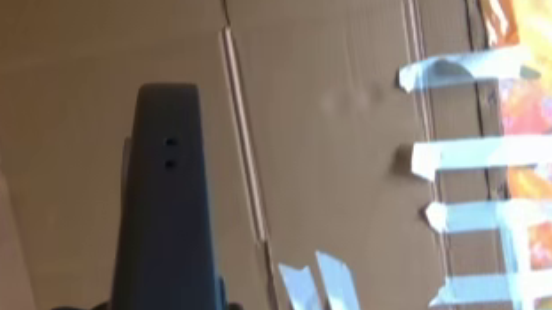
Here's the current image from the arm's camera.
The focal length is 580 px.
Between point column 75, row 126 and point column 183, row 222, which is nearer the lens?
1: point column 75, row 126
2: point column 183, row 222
2

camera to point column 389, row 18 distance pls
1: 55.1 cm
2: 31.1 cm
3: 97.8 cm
3

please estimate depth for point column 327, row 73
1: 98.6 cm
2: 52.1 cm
1

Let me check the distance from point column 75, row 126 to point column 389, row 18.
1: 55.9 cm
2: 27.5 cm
1

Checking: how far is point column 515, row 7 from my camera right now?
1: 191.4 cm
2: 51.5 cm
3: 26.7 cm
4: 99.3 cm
4

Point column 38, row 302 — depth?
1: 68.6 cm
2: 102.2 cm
2

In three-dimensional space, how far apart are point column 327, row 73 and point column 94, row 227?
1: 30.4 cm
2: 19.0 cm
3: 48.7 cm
3

